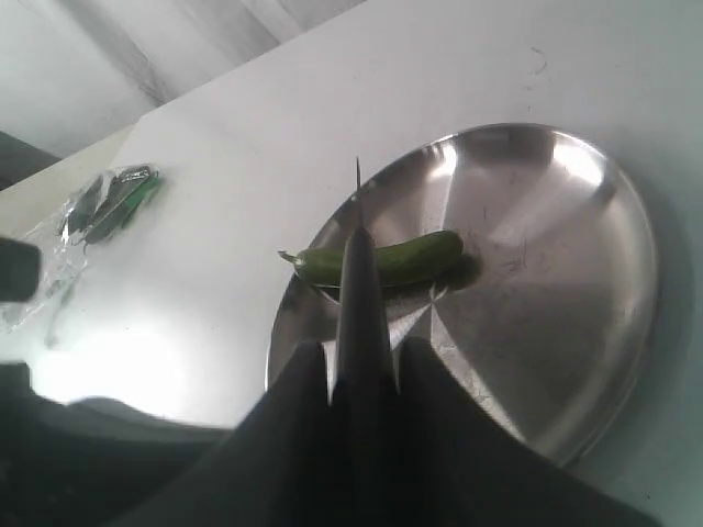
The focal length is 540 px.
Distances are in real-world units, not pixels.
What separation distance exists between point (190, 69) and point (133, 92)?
0.288m

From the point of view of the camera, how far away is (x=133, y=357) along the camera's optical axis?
56.5 centimetres

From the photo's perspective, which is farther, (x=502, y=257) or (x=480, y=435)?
(x=502, y=257)

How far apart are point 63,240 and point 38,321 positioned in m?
0.124

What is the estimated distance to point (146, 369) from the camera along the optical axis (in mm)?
536

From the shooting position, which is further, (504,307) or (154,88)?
(154,88)

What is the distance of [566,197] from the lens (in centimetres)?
32.0

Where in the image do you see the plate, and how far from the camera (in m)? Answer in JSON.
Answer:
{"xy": [549, 253], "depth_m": 0.310}

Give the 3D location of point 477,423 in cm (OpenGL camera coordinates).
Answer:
(1.9, -2.7, -7.9)

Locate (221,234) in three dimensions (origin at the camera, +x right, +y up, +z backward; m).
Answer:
(-0.142, 0.007, -0.596)

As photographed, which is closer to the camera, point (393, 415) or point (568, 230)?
point (393, 415)

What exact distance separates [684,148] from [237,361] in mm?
347

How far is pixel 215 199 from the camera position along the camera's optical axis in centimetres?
65.8

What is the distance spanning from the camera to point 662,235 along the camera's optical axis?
278 mm

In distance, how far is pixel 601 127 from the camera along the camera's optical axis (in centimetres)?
34.2

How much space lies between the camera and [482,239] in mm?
348

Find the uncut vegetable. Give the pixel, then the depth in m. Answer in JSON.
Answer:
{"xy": [409, 260], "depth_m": 0.344}

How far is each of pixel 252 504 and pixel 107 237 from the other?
0.840 m

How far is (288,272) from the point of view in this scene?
0.472 metres
